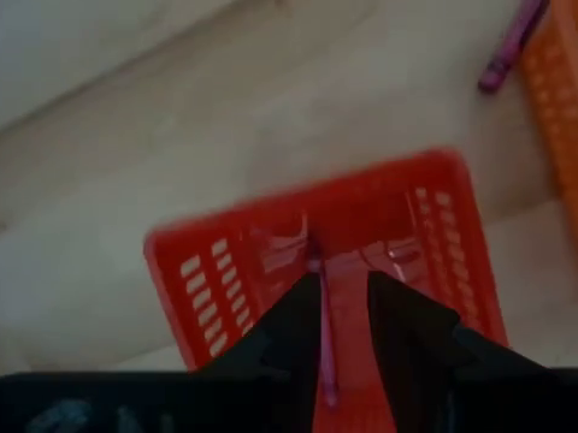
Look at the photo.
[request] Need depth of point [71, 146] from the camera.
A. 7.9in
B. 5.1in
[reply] A
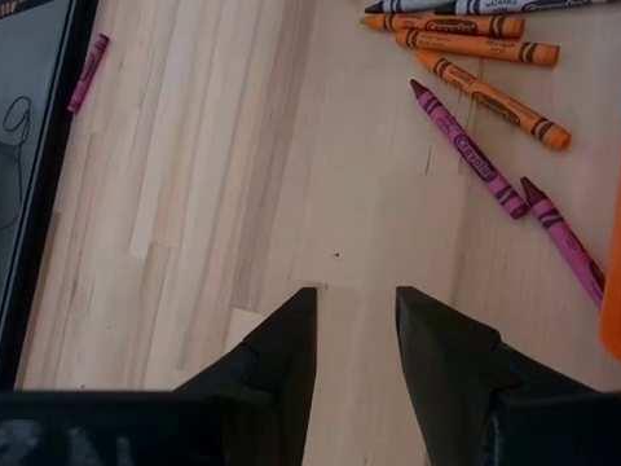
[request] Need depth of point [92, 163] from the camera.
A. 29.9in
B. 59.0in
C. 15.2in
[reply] C
